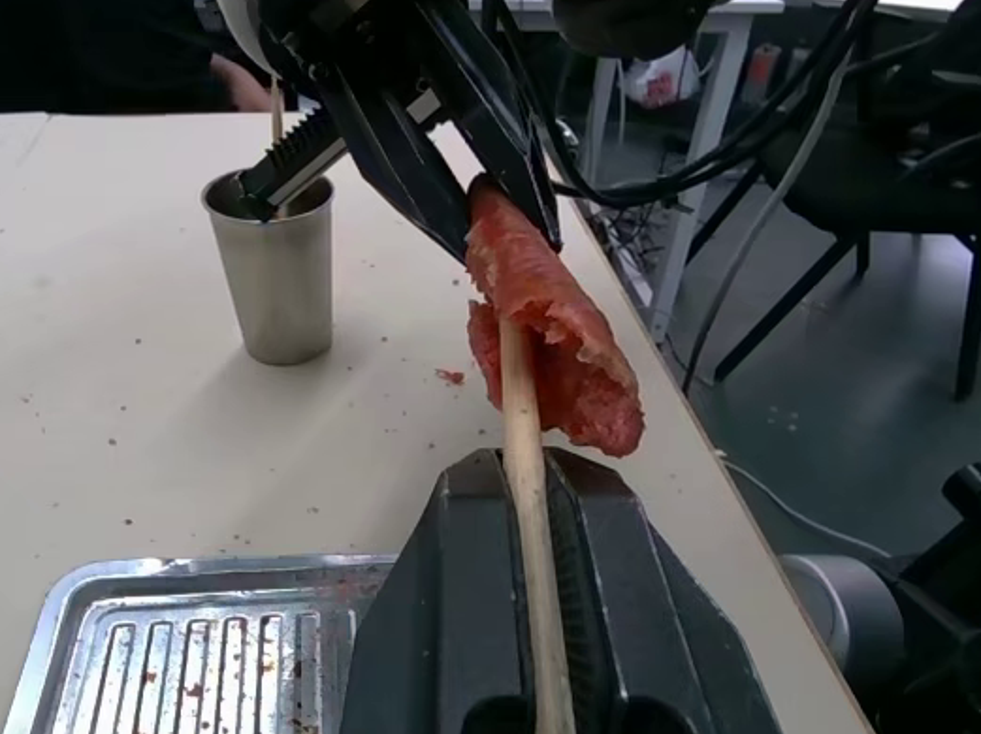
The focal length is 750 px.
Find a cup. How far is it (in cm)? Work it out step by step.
Location: (275, 262)
Opposite edges: (225, 267), (331, 269)
Apparent size = √((331 - 225)² + (269 - 267)²) = 106 px
Actual size ≈ 4.9 cm
Distance from the camera = focal length · actual size / apparent size = 750 · 4.9 / 106 = 34.7 cm
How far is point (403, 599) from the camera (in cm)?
6.8
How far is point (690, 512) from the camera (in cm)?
31.3
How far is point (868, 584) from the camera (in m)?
0.41
